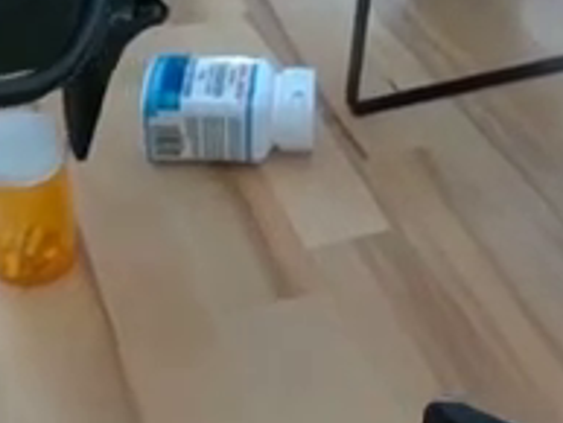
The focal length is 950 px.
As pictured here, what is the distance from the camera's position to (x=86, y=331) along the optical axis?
0.390 metres

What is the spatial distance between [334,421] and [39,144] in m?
0.159

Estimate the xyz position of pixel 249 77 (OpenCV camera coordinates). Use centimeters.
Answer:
(-1.7, -6.3, 46.3)

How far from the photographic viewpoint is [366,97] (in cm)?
52.3

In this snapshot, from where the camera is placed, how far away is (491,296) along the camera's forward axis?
1.367ft

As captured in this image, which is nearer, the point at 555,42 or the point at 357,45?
the point at 357,45

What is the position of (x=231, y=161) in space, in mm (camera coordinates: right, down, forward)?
(-26, -24, 478)

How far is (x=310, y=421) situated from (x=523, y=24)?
1.008 ft

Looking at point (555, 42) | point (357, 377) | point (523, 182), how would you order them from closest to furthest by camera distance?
point (357, 377) → point (523, 182) → point (555, 42)

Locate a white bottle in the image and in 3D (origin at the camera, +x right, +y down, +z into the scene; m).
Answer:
[228, 112], at (-0.026, -0.046, 0.453)

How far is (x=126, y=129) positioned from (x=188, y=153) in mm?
49

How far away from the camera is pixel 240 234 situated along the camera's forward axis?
1.440 feet

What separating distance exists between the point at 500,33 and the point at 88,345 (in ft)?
1.027

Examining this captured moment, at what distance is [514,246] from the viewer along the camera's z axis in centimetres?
43.9

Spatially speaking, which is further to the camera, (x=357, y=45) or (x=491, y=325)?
(x=357, y=45)

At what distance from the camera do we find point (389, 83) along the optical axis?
20.97 inches

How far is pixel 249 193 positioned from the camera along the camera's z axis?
1.512 ft

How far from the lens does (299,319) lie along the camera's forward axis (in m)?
0.401
